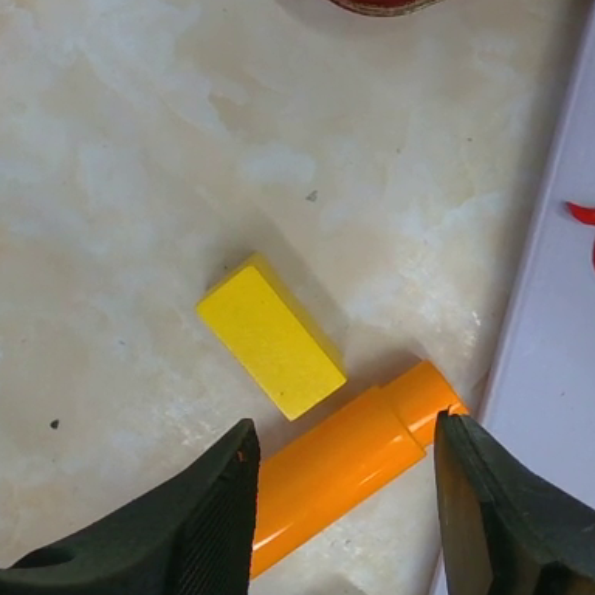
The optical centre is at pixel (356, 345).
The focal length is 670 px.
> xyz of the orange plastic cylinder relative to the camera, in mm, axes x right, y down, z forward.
2, 34, 226
